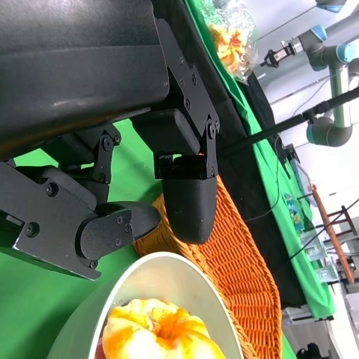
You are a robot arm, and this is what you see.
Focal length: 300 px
> At what distance from the camera does the basket near x=245, y=262 appear, in cm?
47.8 centimeters
> How far apart, point to point, are pixel x=241, y=278 and the basket near x=245, y=262, in cm?
2.9 centimeters
> Compute the depth of pixel x=327, y=294 in camera coordinates. (Unit: cm)
100.3 centimeters
